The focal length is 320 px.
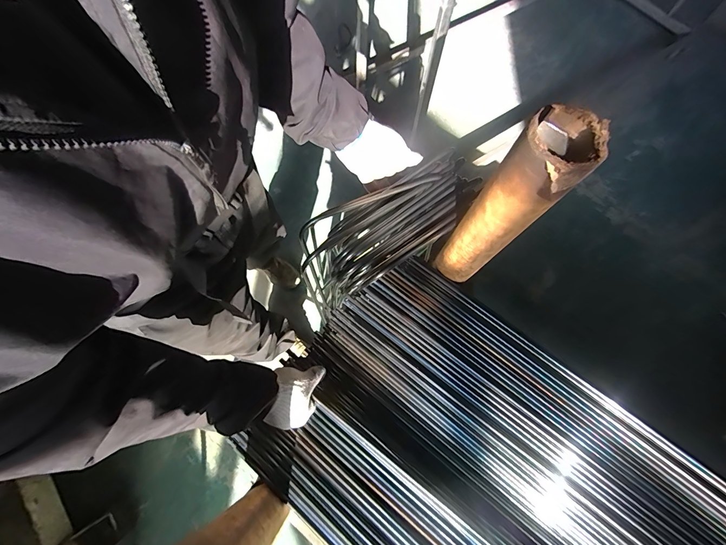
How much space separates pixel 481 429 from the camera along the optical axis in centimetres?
61.5

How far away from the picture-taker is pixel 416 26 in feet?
6.438

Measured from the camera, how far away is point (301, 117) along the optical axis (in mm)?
454

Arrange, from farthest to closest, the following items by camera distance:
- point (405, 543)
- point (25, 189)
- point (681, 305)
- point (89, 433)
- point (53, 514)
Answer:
point (681, 305)
point (53, 514)
point (405, 543)
point (89, 433)
point (25, 189)

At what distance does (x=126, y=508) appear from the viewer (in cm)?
109.4

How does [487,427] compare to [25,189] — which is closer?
[25,189]

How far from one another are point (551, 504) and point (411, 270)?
19.65 inches

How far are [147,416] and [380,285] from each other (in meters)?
0.470

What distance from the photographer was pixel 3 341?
15.8 cm

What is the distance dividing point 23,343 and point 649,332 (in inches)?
74.12

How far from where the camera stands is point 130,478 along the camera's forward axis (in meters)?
1.143

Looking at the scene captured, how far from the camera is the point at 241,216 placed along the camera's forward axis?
0.428 metres

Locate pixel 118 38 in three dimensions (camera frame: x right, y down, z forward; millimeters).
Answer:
(-121, -115, 159)

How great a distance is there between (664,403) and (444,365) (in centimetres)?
135.5

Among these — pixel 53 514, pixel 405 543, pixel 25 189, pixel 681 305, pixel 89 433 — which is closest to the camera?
pixel 25 189

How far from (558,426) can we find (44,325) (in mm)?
753

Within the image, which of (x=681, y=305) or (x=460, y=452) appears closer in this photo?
(x=460, y=452)

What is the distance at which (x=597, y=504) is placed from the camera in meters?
0.580

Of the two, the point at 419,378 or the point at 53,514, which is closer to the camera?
the point at 419,378

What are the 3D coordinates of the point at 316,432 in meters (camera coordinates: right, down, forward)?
(-0.088, 0.301, 0.610)

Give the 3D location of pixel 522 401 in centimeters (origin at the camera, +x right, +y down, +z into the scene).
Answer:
(31.2, 25.3, 63.0)

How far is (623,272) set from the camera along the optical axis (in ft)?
4.933

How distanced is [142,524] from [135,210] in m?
1.403
